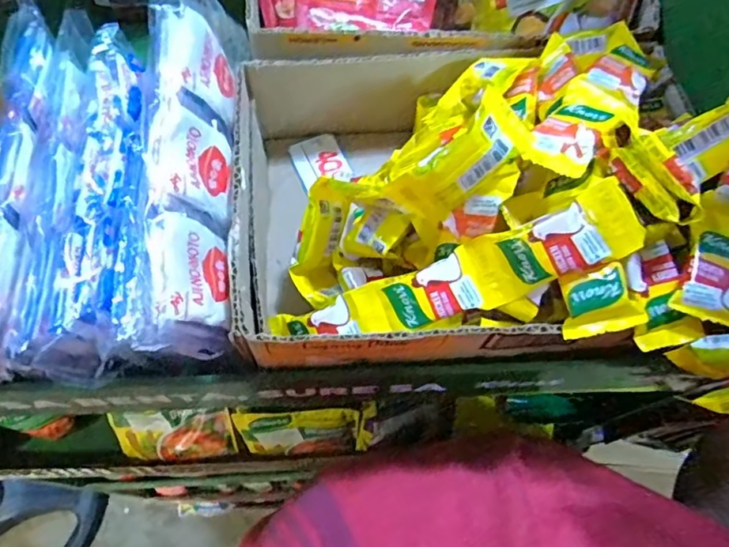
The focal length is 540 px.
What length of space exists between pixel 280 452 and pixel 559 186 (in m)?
0.378

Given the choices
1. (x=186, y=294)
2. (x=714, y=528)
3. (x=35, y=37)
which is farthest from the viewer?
(x=35, y=37)

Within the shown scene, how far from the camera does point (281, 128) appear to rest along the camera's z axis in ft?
1.242

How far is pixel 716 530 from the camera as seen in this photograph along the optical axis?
0.912 ft

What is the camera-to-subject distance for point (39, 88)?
1.032 feet

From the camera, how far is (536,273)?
0.261 m

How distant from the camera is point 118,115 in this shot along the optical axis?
313 mm

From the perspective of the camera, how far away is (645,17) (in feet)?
1.207

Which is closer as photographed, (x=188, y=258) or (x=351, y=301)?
(x=188, y=258)

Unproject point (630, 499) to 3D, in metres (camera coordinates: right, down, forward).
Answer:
(0.151, 0.128, 0.307)

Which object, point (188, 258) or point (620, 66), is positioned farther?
point (620, 66)

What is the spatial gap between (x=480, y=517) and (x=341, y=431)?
0.245 metres

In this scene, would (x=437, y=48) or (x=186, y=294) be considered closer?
(x=186, y=294)

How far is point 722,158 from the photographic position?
0.259m

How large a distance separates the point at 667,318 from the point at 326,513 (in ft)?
0.656

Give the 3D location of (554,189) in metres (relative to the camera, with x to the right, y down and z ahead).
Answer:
(0.098, -0.043, 0.279)

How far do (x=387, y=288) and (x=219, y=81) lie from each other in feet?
0.496

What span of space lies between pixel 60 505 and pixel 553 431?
124.4 centimetres

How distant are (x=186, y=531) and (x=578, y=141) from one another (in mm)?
1312

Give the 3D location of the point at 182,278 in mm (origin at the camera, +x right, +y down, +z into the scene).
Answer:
(-85, 2, 251)

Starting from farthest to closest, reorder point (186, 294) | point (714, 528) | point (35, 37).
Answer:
point (35, 37)
point (714, 528)
point (186, 294)

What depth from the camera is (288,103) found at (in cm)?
36.4

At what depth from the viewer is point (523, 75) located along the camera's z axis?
0.317 m
